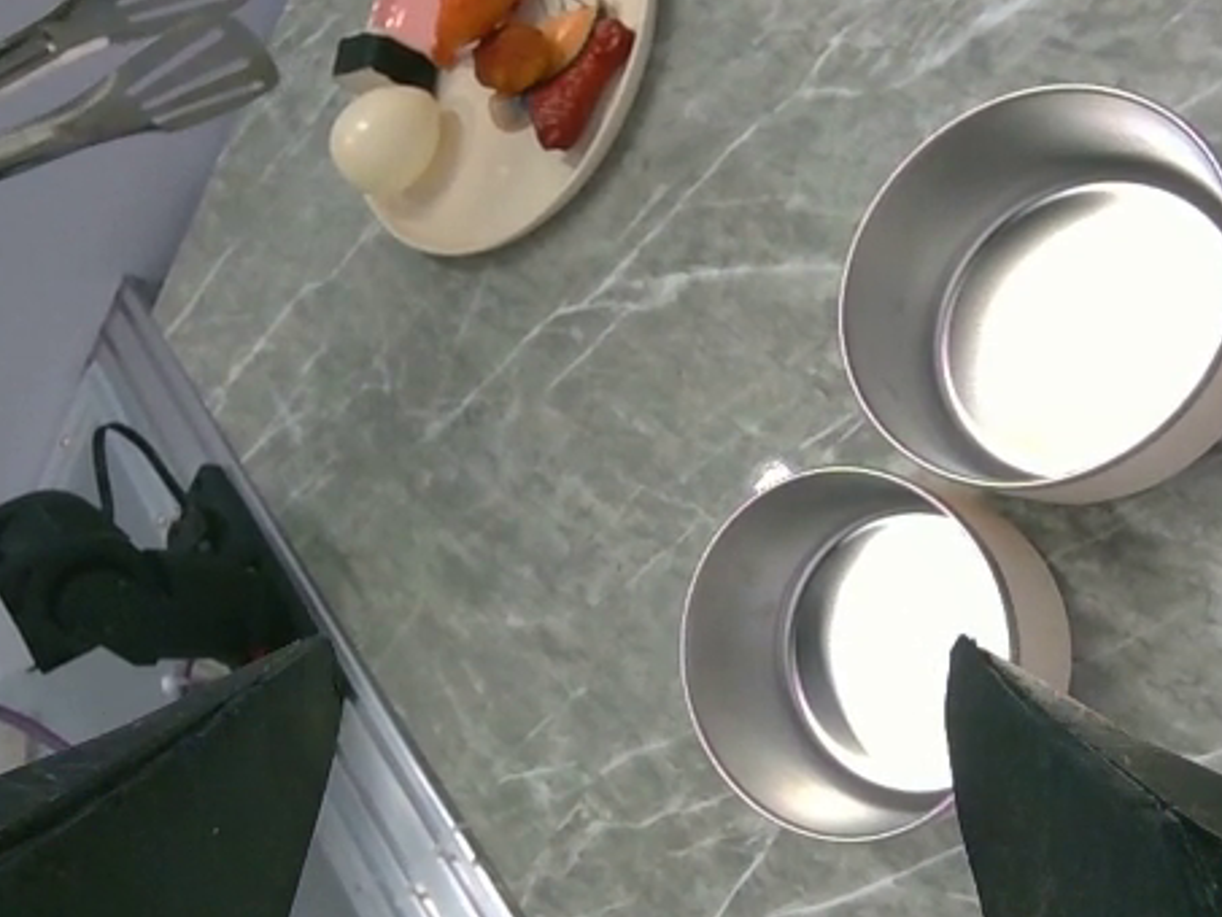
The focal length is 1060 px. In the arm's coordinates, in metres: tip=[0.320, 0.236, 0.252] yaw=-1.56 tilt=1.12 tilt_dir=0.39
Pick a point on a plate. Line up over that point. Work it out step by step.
Plate: pixel (478, 203)
Going straight down, the gripper lands at: (1121, 662)
Error right in the image ≈ -0.292 m
Error up in the image ≈ 0.224 m
Image right, in the arm's axes = (cos(yaw), sin(yaw)) = (cos(-1.56), sin(-1.56)) = (0.011, -1.000)
Image up, in the arm's axes = (-sin(yaw), cos(yaw)) = (1.000, 0.011)
Move = error right * image right + error up * image up = -0.292 * (0.011, -1.000) + 0.224 * (1.000, 0.011) = (0.221, 0.294) m
Target = tip + move = (0.320, 0.236) + (0.221, 0.294) = (0.541, 0.530) m
Distance to move = sqrt(0.221^2 + 0.294^2) = 0.368 m
Lined up before the move (within 0.02 m)? 0.368 >= 0.02, so no
